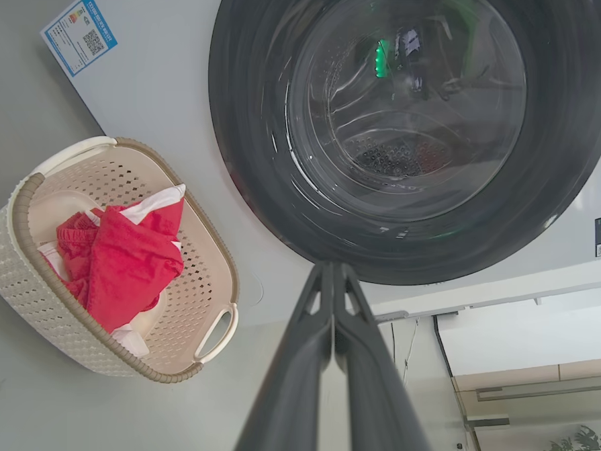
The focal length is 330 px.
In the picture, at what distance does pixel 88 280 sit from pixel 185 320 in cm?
15.0

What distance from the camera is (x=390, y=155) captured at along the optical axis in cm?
43.0

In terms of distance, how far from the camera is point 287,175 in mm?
436

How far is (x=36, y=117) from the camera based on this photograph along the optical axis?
0.45 metres

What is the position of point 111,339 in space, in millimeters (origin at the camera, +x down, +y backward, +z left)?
(107, -327, 176)

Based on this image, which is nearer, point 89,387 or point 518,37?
point 518,37

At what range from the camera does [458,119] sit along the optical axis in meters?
0.38

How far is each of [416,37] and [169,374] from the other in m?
0.49

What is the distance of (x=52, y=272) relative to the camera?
1.017 ft

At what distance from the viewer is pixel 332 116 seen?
416 mm

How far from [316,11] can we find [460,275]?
1.159 ft

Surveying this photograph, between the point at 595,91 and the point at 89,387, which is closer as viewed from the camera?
the point at 595,91

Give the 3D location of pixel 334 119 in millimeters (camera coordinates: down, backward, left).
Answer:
(-137, -419, -44)

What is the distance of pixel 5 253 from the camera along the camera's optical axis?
0.31 metres

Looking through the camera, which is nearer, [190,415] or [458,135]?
[458,135]

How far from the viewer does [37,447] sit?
38.2 centimetres

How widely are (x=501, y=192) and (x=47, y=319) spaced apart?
0.52 metres

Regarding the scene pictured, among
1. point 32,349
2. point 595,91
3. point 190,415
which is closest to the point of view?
point 595,91

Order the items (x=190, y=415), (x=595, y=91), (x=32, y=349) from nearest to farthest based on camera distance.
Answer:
(x=595, y=91)
(x=32, y=349)
(x=190, y=415)

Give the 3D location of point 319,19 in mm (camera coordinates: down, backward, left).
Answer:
(-226, -348, -20)

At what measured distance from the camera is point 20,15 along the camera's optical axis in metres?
0.46

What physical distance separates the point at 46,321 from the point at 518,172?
538mm

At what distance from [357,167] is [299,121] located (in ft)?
0.33
